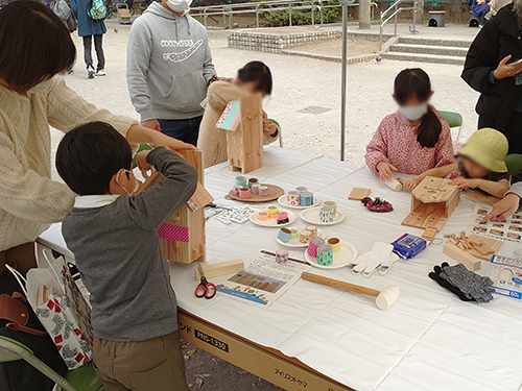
So which is larger, the wooden mallet or else the paper plate seen at column 337, row 257? Answer: I think the wooden mallet.
Whats the length of the paper booklet seen at column 261, row 279
Report lengths in meters. Round it. Answer: Roughly 0.3 m at its longest.
How long do you think the wooden birdhouse seen at column 185, row 218 is, in meters? Round it. Answer: Roughly 0.4 m.
Tell me if the small wooden block seen at column 220, row 269 is wider than 0.06 m. Answer: no
